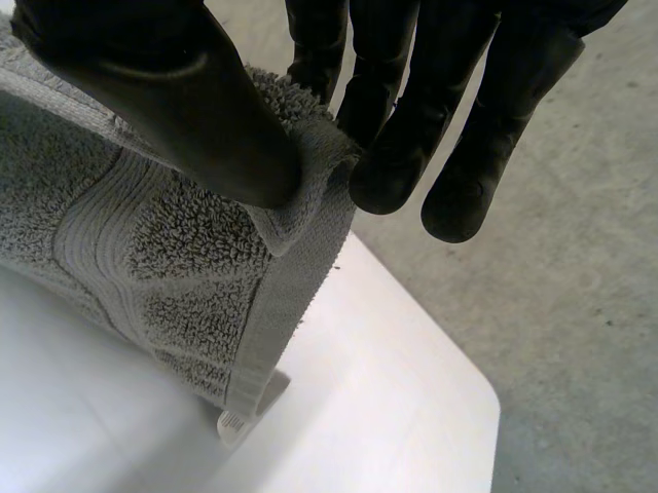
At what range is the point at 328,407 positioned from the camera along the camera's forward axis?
0.410 metres

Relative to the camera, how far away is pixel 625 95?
1.764ft

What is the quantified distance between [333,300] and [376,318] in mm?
82

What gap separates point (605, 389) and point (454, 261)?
298mm

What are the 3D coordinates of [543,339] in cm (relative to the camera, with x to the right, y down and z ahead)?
(35.1, 15.5, 64.8)

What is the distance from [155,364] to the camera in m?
0.322

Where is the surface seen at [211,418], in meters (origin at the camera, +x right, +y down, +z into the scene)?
(-0.091, 0.140, 0.322)

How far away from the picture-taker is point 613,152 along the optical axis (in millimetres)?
557

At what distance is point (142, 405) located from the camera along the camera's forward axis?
0.967 feet

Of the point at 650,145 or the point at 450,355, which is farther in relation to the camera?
the point at 450,355

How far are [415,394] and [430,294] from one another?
0.757 feet

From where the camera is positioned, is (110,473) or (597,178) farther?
(597,178)

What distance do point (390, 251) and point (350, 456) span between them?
409mm

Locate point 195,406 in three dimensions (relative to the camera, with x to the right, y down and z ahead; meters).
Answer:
(-0.103, 0.130, 0.321)

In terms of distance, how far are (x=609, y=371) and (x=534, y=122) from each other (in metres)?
0.396

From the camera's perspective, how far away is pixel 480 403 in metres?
0.629

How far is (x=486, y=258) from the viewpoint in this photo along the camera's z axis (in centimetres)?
66.3

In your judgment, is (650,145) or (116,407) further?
(650,145)

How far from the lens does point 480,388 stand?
2.166 feet

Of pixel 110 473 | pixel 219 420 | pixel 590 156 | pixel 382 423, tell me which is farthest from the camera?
pixel 590 156

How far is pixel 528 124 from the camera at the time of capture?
0.596m

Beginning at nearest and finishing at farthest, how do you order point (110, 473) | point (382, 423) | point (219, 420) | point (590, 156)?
point (110, 473), point (219, 420), point (382, 423), point (590, 156)

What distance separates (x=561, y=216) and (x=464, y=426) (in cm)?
33.9
